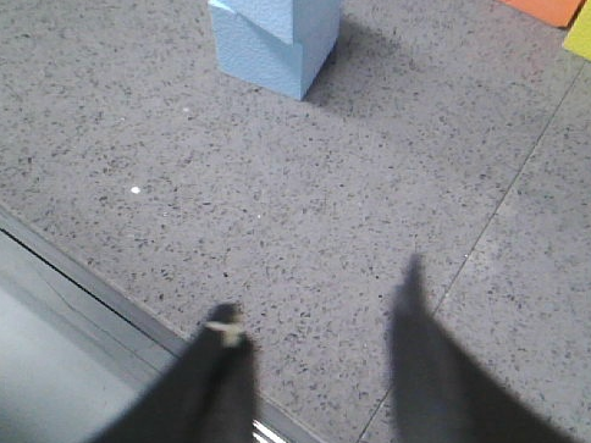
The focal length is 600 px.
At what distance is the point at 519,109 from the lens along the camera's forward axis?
37.8 centimetres

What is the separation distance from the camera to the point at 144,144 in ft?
1.19

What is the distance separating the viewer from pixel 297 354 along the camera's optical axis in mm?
305

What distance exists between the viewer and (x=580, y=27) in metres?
0.38

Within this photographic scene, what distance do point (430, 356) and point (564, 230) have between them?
282 millimetres

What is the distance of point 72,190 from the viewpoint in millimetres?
347

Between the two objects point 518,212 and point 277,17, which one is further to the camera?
point 518,212

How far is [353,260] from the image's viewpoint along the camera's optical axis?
0.33 meters

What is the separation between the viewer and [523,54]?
0.40m

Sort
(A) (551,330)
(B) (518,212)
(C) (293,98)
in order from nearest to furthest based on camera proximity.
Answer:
(A) (551,330), (B) (518,212), (C) (293,98)

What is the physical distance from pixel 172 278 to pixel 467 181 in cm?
17.7

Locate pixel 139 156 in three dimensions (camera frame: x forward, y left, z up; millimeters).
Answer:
(358, 93, 39)

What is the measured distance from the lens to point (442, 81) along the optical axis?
388mm

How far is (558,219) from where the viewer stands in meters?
0.34

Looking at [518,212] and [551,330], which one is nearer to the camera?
[551,330]

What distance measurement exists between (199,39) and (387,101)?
134 mm

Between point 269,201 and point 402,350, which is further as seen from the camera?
point 269,201

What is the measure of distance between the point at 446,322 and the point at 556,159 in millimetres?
129

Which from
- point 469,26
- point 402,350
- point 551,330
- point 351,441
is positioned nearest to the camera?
point 402,350

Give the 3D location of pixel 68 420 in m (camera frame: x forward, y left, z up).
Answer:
(1.114, 0.403, -0.352)

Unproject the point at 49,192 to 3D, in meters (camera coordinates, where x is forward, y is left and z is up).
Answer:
(0.347, 0.140, 0.017)

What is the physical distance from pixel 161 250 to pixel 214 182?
5.0 centimetres

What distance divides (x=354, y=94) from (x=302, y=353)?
0.17 meters
